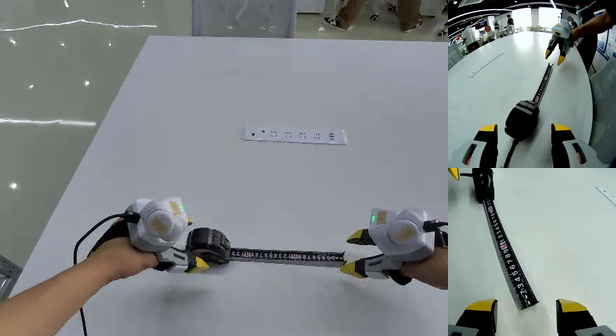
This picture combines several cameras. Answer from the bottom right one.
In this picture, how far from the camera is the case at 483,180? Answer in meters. 0.212 meters
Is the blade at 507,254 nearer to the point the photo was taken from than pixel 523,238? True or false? true
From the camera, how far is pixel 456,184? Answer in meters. 0.301 meters
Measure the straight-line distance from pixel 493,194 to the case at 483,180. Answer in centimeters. 4.3 centimeters
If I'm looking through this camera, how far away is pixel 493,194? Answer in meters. 0.244 meters
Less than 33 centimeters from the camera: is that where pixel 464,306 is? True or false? true
